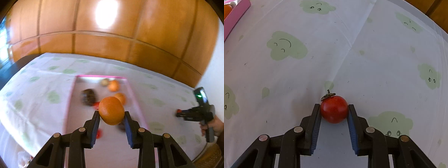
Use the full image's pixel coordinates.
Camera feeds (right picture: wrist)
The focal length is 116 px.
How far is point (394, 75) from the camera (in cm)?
14.3
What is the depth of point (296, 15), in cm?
16.8
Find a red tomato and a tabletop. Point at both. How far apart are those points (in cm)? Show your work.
Red tomato: pixel (334, 109), depth ≈ 10.4 cm
Tabletop: pixel (355, 29), depth ≈ 16.4 cm
Gap in the image plane ≈ 10.6 cm
Depth gap = 16.4 − 10.4 = 6.0 cm
Straight-line distance = √(gap in the image plane² + depth gap²) = √(10.6² + 6.0²) = 12.2 cm
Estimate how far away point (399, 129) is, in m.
0.119
